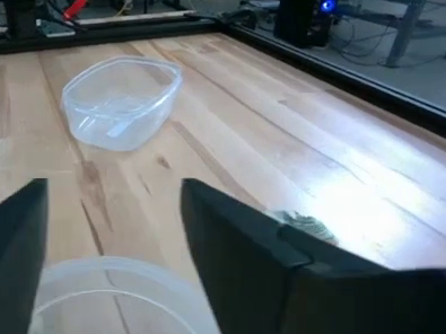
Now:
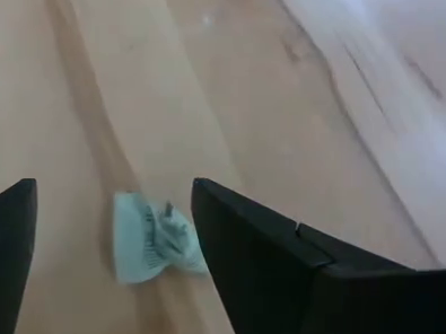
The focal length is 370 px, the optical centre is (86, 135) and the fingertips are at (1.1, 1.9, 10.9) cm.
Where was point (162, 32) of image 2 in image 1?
[256, 158]
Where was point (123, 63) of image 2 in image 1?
[241, 167]
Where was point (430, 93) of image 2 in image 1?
[411, 180]
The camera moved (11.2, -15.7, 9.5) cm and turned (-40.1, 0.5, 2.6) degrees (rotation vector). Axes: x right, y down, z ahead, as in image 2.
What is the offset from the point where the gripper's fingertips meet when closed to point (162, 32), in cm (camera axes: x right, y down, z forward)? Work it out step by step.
Match in image 1: (256, 158)
Lens distortion: small
Without the rotation = (256, 158) rotated by (40.1, -0.5, -2.6) degrees = (288, -150)
Parallax in y = -150 - 32 = -182 px
Pixels from centre = -150 - 135 = -285 px
Depth = (focal length · move down - pixels from centre · move ahead) / parallax = (370 · (-15.7) - (-285) · 9.5) / (-182) = (-5809 - (-2707.5)) / (-182) = -3101.5 / (-182) = 17.0 cm
Right of the camera = (x - centre x) · depth / focal length = (162 - 86) · 17.0 / 370 = 3.5 cm
Down from the camera = (y - centre y) · depth / focal length = (32 - 135) · 17.0 / 370 = -4.7 cm
From the fingertips = (right, down, depth) - fingertips = (3.5, -4.7, 17.0) - (1.1, 1.9, 10.9) = (2.4, -6.6, 6.1) cm
Would the fingertips close on that exact spot? no
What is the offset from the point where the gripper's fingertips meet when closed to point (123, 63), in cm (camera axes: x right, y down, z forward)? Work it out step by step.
Match in image 1: (241, 167)
Lens distortion: small
Without the rotation = (241, 167) rotated by (40.1, -0.5, -2.6) degrees = (266, -135)
Parallax in y = -135 - 63 = -198 px
Pixels from centre = -135 - 135 = -270 px
Depth = (focal length · move down - pixels from centre · move ahead) / parallax = (370 · (-15.7) - (-270) · 9.5) / (-198) = (-5809 - (-2565)) / (-198) = -3244 / (-198) = 16.4 cm
Right of the camera = (x - centre x) · depth / focal length = (123 - 86) · 16.4 / 370 = 1.6 cm
Down from the camera = (y - centre y) · depth / focal length = (63 - 135) · 16.4 / 370 = -3.2 cm
From the fingertips = (right, down, depth) - fingertips = (1.6, -3.2, 16.4) - (1.1, 1.9, 10.9) = (0.5, -5.1, 5.5) cm
Would the fingertips close on that exact spot? no
